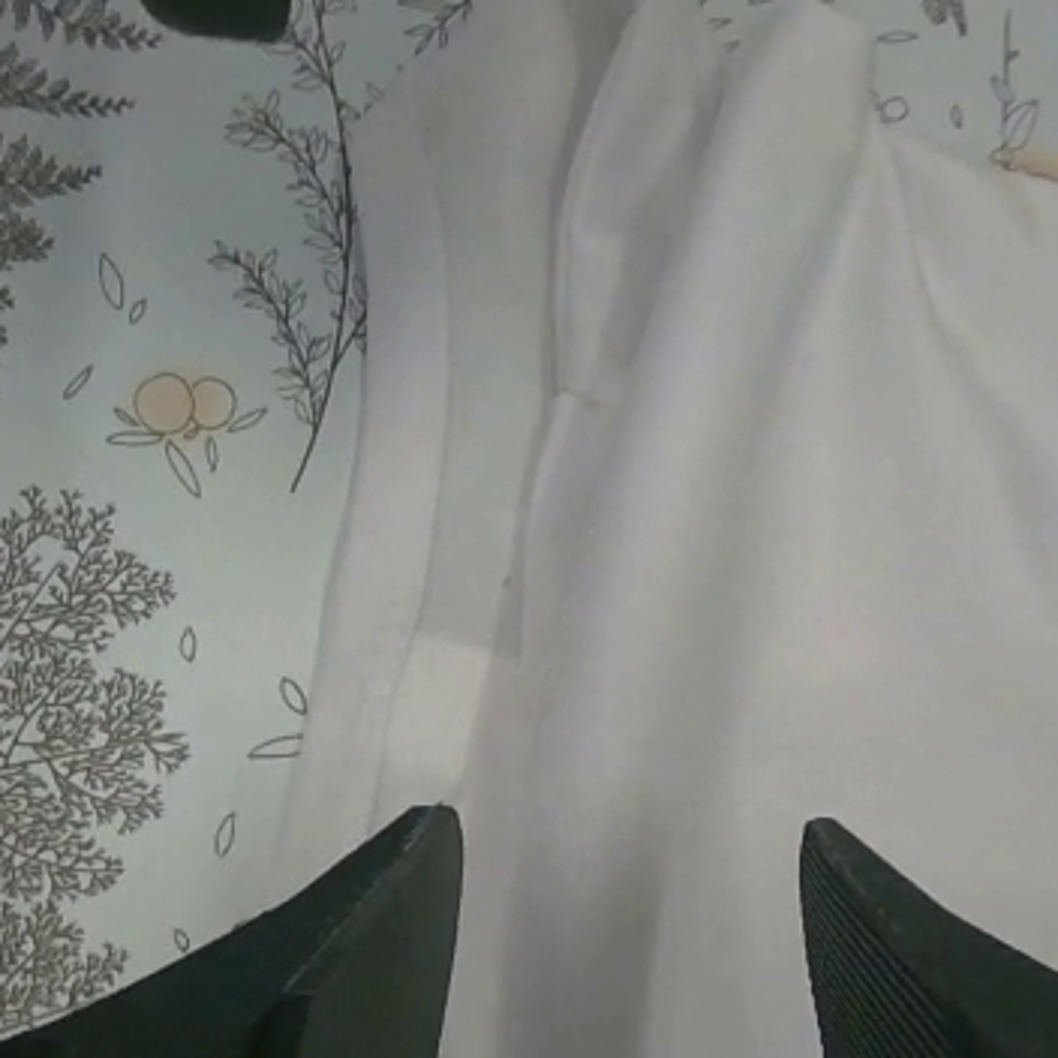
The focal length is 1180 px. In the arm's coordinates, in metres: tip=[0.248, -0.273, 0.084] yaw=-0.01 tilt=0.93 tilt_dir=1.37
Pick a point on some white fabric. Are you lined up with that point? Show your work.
White fabric: at (978, 518)
Going straight down, the gripper lands at: (568, 818)
Offset right in the image ≈ 0.069 m
Offset up in the image ≈ 0.051 m
Image right, in the arm's axes = (cos(yaw), sin(yaw)) = (cos(-0.01), sin(-0.01)) = (1.000, -0.010)
Image up, in the arm's axes = (-sin(yaw), cos(yaw)) = (0.010, 1.000)
Move = offset right × image right + offset up × image up = 0.069 × (1.000, -0.010) + 0.051 × (0.010, 1.000) = (0.070, 0.050) m
New position = tip + move = (0.248, -0.273) + (0.070, 0.050) = (0.318, -0.223) m
Distance to move = √(0.070² + 0.050²) = 0.086 m
Lined up (within 0.02 m)? 0.086 ≥ 0.02, so no
